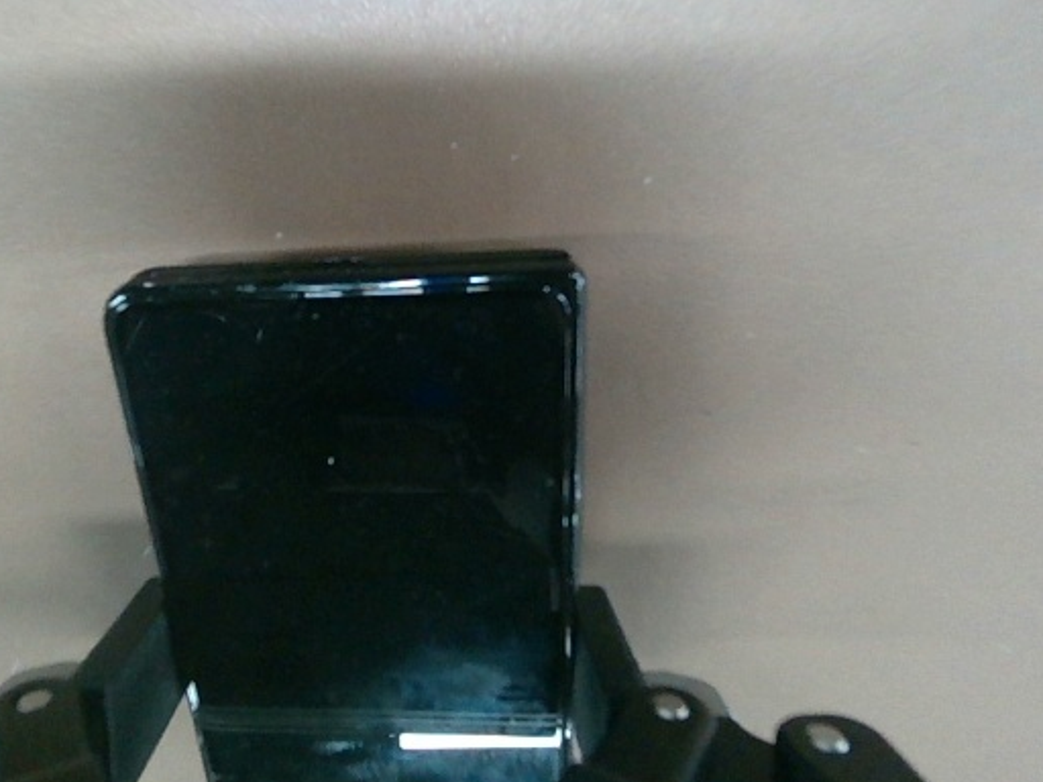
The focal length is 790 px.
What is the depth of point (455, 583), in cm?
13.2
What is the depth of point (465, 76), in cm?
12.5
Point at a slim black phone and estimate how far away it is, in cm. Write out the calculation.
Position in the image: (355, 424)
Endpoints: (151, 531), (577, 531)
Size in the image = 577 - 151 = 426 px
Physical size ≈ 7.1 cm
Depth = focal length · physical size / size in the image = 790 · 7.1 / 426 = 13.2 cm
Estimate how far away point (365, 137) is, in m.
0.130
